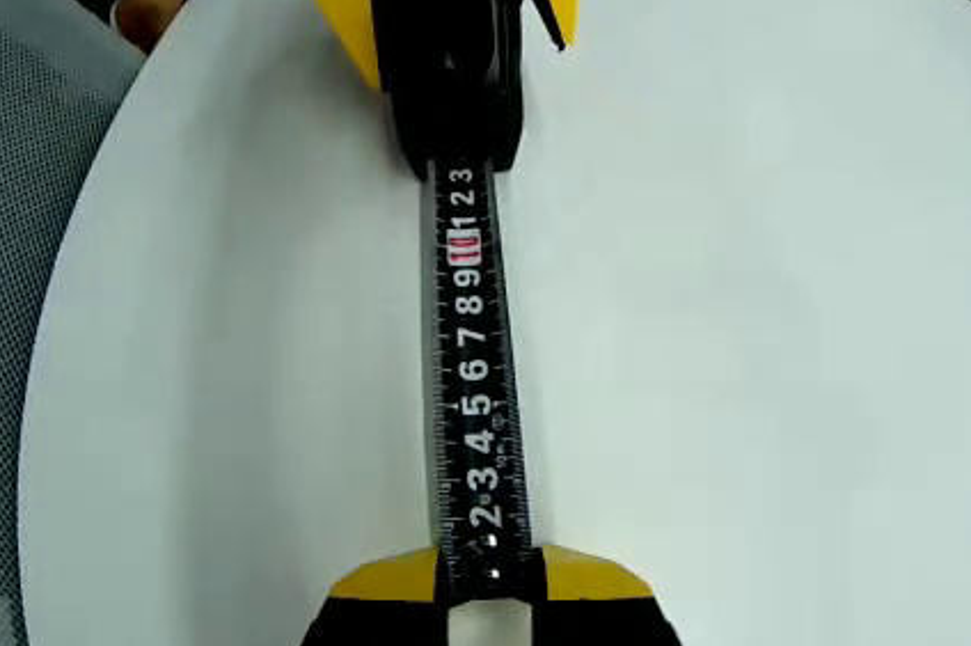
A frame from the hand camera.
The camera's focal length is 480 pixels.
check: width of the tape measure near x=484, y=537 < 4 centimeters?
Yes.
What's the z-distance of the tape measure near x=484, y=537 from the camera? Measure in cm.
11.4
